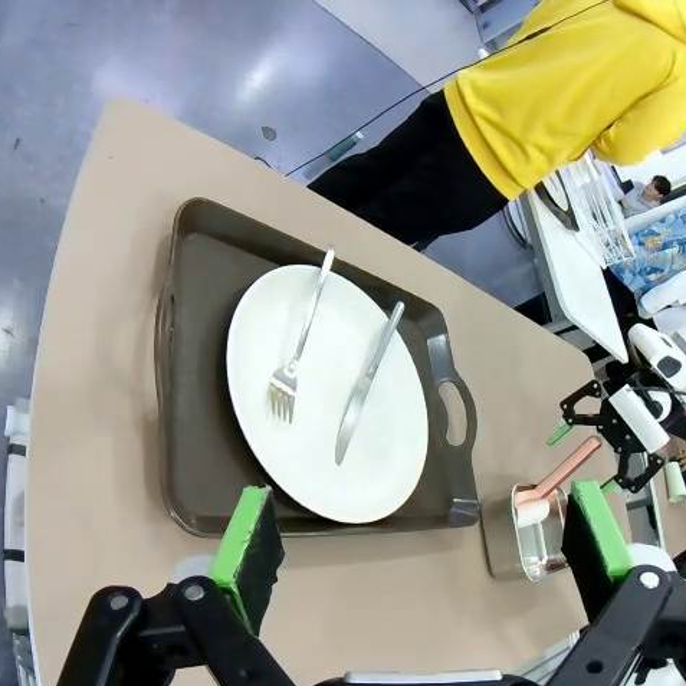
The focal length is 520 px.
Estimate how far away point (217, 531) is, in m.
0.349
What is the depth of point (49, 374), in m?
0.298
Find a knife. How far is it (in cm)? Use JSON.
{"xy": [360, 391], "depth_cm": 52.4}
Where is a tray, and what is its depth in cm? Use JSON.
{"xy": [222, 250], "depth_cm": 45.7}
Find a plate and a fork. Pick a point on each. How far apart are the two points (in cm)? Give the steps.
Plate: at (363, 489), depth: about 47.7 cm
Fork: at (282, 384), depth: about 45.1 cm
Offset across the image: about 12.1 cm
Depth offset = 47.7 - 45.1 = 2.6 cm
Straight-line distance = sqrt(offset across the image^2 + depth offset^2) = sqrt(12.1^2 + 2.6^2) = 12.4 cm
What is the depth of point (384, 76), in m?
2.993
